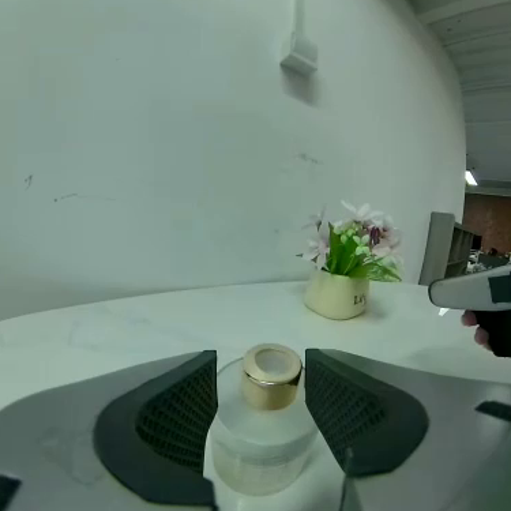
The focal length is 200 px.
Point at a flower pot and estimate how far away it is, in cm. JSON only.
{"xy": [334, 296], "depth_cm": 32.0}
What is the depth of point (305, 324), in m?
0.31
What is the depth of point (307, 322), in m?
0.32
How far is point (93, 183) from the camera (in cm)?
28.2
